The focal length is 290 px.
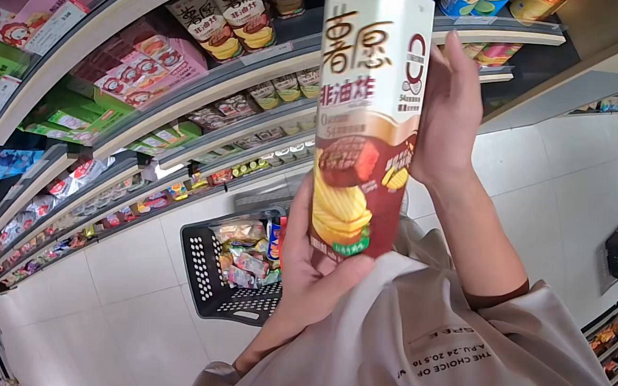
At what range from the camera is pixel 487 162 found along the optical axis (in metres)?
1.445

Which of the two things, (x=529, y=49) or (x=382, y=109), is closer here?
(x=382, y=109)

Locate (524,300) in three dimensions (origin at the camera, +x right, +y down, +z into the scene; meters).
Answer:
(0.241, 0.112, 0.241)

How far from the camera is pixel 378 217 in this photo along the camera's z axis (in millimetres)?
211

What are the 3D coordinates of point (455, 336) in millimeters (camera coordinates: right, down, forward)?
(132, 125, 212)

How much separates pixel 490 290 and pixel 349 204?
0.718 ft

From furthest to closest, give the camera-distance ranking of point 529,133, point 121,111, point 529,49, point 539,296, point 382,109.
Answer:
point 529,133 > point 529,49 > point 121,111 > point 539,296 > point 382,109

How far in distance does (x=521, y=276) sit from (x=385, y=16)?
0.312 m

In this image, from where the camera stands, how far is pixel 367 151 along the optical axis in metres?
0.181

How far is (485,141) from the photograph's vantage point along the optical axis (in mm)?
1409

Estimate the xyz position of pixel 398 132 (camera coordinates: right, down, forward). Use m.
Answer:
(0.058, -0.041, 0.183)

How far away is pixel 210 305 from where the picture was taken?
1.053 metres

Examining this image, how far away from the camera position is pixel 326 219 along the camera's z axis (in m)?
0.223

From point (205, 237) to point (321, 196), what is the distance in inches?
42.60

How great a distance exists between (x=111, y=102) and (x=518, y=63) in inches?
43.30

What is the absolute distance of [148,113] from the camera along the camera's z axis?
1.716ft

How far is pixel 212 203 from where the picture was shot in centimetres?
152.3

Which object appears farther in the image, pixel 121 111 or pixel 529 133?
pixel 529 133

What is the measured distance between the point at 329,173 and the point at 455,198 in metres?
0.108

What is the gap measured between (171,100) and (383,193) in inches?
19.40

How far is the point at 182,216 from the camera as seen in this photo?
1532mm

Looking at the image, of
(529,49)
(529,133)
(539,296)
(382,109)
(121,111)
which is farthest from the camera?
(529,133)
